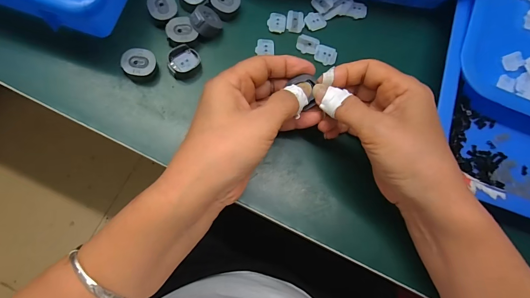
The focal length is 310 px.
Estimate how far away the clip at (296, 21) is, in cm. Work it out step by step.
Endpoints: (295, 11), (295, 33)
Actual size ≈ 2.1 cm
Size in pixels = 33 − 11 = 22 px
Distance from the camera = focal length × actual size / size in pixels = 310 × 2.1 / 22 = 29.6 cm
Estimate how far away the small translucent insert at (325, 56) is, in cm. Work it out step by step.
Endpoints: (315, 52), (336, 59)
Actual size ≈ 2.2 cm
Size in pixels = √((336 − 315)² + (59 − 52)²) = 22 px
Distance from the camera = focal length × actual size / size in pixels = 310 × 2.2 / 22 = 31.0 cm
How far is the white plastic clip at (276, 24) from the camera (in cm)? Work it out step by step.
Endpoints: (276, 12), (276, 33)
Actual size ≈ 2.0 cm
Size in pixels = 33 − 12 = 21 px
Distance from the camera = focal length × actual size / size in pixels = 310 × 2.0 / 21 = 29.5 cm
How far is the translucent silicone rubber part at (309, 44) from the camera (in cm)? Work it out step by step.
Endpoints: (297, 37), (319, 44)
Actual size ≈ 2.2 cm
Size in pixels = √((319 − 297)² + (44 − 37)²) = 23 px
Distance from the camera = focal length × actual size / size in pixels = 310 × 2.2 / 23 = 29.7 cm
